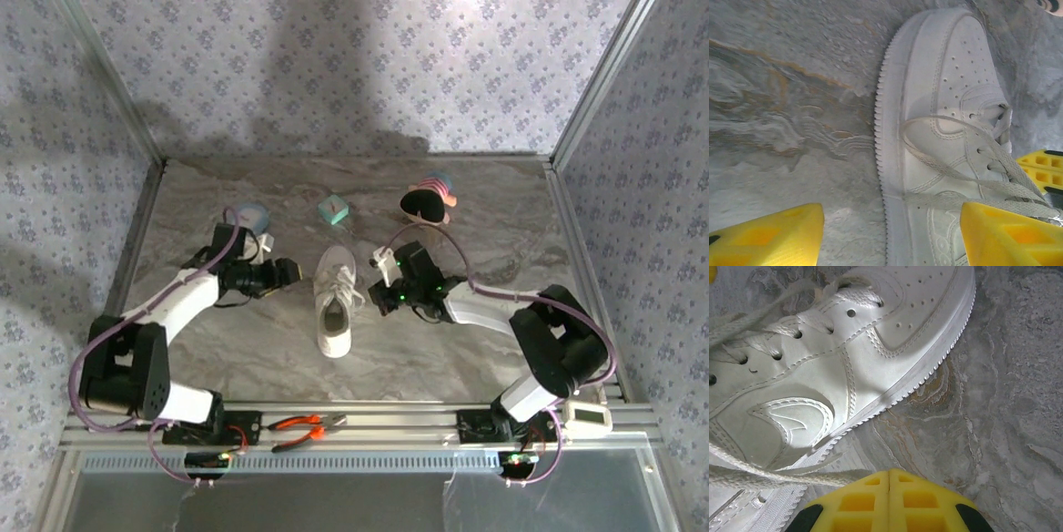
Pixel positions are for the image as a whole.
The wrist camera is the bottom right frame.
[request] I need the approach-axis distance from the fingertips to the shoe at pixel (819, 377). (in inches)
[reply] 0.8 inches
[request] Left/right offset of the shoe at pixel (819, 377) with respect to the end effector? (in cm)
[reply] Left: 3.0 centimetres
